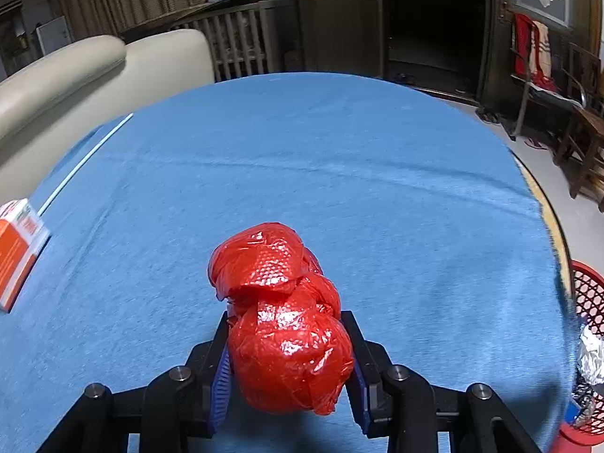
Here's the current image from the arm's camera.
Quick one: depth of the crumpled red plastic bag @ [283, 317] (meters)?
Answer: 0.085 meters
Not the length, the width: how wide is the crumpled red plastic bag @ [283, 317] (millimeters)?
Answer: 41 millimeters
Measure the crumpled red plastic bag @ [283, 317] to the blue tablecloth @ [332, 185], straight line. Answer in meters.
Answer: 0.231 meters
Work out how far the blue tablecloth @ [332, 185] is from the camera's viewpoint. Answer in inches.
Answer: 11.6 inches
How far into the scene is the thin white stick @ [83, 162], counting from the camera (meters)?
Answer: 0.445 meters
